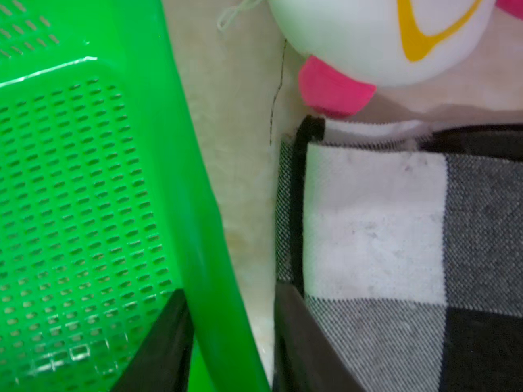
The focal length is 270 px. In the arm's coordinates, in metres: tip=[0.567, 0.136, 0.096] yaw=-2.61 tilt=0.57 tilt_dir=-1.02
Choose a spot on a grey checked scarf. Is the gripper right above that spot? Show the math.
Grey checked scarf: at (469, 230)
Going straight down, the gripper lands at: (230, 257)
Offset right in the image ≈ 0.131 m
Offset up in the image ≈ 0.020 m
Image right, in the arm's axes = (cos(yaw), sin(yaw)) = (cos(-2.61), sin(-2.61)) = (-0.862, -0.507)
Image up, in the arm's axes = (-sin(yaw), cos(yaw)) = (0.507, -0.862)
Move = offset right × image right + offset up × image up = 0.131 × (-0.862, -0.507) + 0.020 × (0.507, -0.862) = (-0.103, -0.084) m
Target = tip + move = (0.567, 0.136) + (-0.103, -0.084) = (0.464, 0.052) m
Distance to move = √((-0.103)² + (-0.084)²) = 0.133 m
Lined up (within 0.02 m)? 0.133 ≥ 0.02, so no
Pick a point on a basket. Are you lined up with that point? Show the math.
Basket: at (29, 147)
Going straight down, the gripper lands at: (230, 257)
Offset right in the image ≈ -0.129 m
Offset up in the image ≈ 0.063 m
Image right, in the arm's axes = (cos(yaw), sin(yaw)) = (cos(-2.61), sin(-2.61)) = (-0.862, -0.507)
Image up, in the arm's axes = (-sin(yaw), cos(yaw)) = (0.507, -0.862)
Move = offset right × image right + offset up × image up = -0.129 × (-0.862, -0.507) + 0.063 × (0.507, -0.862) = (0.143, 0.011) m
Target = tip + move = (0.567, 0.136) + (0.143, 0.011) = (0.710, 0.147) m
Distance to move = √(0.143² + 0.011²) = 0.143 m
Lined up (within 0.02 m)? 0.143 ≥ 0.02, so no
